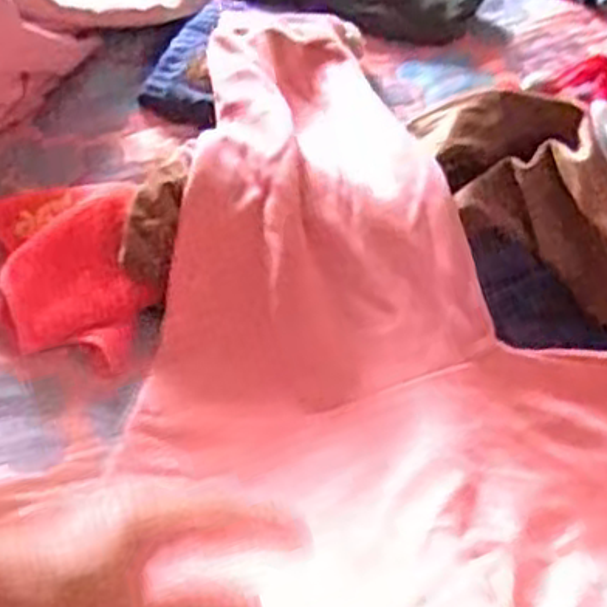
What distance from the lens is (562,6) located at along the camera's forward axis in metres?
1.096

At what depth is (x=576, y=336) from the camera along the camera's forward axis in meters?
0.760

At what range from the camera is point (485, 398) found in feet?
2.254

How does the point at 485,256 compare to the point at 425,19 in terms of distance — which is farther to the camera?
the point at 425,19

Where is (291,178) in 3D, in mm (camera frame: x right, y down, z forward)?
(-8, -91, 755)

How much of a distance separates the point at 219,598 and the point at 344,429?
24.6 centimetres

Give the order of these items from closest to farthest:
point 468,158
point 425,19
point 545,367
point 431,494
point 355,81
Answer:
point 431,494, point 545,367, point 468,158, point 355,81, point 425,19

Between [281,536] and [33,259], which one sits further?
[33,259]

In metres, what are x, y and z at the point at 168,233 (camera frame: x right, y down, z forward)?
(-0.098, -0.051, 0.748)

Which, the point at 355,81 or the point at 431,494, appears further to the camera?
the point at 355,81

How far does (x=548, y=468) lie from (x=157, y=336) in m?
0.283

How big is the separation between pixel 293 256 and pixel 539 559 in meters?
0.270

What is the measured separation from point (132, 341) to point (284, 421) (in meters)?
0.130

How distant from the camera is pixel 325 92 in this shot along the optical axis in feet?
2.988

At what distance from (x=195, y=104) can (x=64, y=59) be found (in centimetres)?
12.9

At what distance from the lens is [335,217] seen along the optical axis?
2.462 ft

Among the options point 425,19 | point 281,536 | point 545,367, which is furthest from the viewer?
point 425,19

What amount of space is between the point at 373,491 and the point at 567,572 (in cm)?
12.1

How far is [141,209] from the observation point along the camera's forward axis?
748 millimetres

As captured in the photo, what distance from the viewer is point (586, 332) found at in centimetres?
75.9

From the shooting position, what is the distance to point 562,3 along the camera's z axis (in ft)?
3.603

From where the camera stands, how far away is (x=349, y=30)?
3.205 ft

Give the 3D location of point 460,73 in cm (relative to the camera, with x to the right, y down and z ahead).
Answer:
(15.5, -22.7, 101.6)
